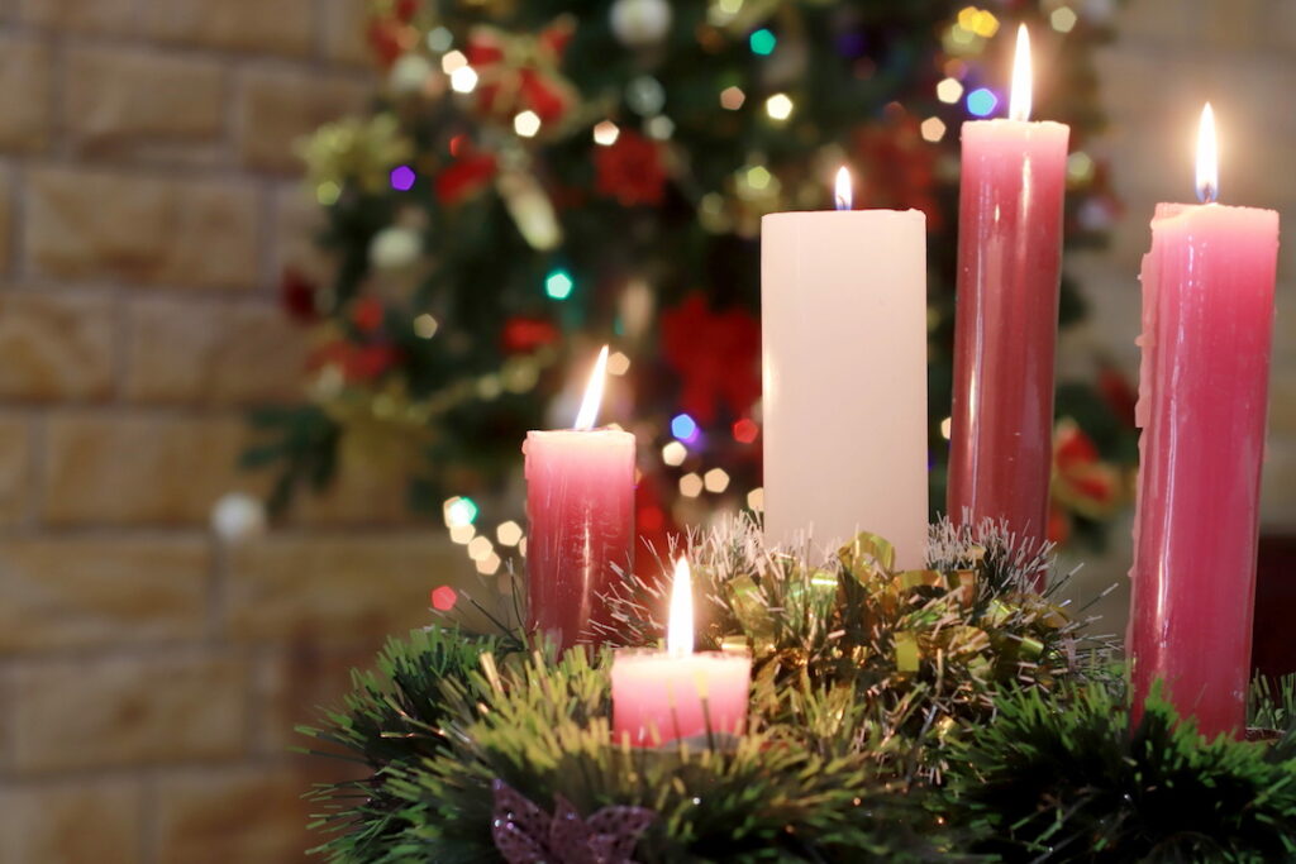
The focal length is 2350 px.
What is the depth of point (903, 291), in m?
0.929
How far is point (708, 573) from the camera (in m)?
0.919
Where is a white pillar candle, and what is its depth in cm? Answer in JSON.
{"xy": [847, 376], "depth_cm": 92.5}
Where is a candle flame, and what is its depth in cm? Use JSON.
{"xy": [1208, 158], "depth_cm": 96.0}
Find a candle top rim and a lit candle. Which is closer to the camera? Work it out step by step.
Candle top rim: pixel (862, 210), depth ≈ 95.5 cm
Lit candle: pixel (1200, 447), depth ≈ 85.2 cm
Comparison: 85.2 < 95.5
Closer: lit candle
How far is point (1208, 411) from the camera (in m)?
0.851
